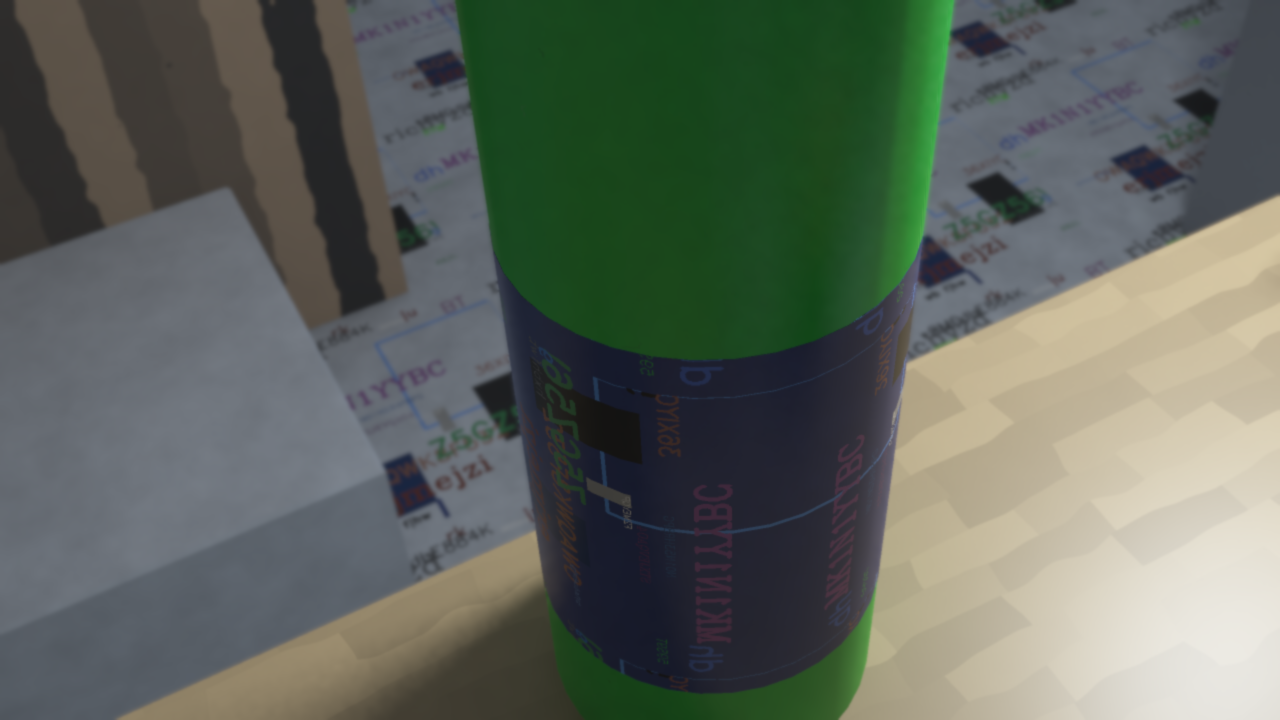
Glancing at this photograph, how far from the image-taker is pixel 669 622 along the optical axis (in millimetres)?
324

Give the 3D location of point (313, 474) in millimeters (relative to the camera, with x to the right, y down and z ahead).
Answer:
(-298, 105, 1311)

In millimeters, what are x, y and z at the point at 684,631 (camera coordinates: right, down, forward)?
(10, 62, 326)

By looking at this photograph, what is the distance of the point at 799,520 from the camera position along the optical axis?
30.1 cm

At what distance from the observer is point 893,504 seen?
1.415ft

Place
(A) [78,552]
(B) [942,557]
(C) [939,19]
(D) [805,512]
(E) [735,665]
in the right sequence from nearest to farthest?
1. (C) [939,19]
2. (D) [805,512]
3. (E) [735,665]
4. (B) [942,557]
5. (A) [78,552]

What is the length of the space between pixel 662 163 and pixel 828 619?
148mm

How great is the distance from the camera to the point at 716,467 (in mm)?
283

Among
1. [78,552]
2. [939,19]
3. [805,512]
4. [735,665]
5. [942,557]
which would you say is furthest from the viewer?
[78,552]

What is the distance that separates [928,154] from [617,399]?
0.074 metres

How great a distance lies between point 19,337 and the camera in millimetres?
1453

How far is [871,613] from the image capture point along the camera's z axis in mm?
372

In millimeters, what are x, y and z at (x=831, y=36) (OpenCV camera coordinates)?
(29, -49, 216)

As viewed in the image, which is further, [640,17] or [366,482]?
[366,482]

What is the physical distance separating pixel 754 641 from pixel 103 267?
1.343 meters

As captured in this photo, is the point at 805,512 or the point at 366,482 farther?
the point at 366,482

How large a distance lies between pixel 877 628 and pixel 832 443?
13.0cm

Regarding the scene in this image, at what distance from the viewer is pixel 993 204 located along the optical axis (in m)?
1.918

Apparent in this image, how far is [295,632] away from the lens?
1.397 meters

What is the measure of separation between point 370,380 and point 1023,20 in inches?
46.14

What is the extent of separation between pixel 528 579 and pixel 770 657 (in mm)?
103

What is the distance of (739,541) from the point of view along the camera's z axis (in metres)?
0.301
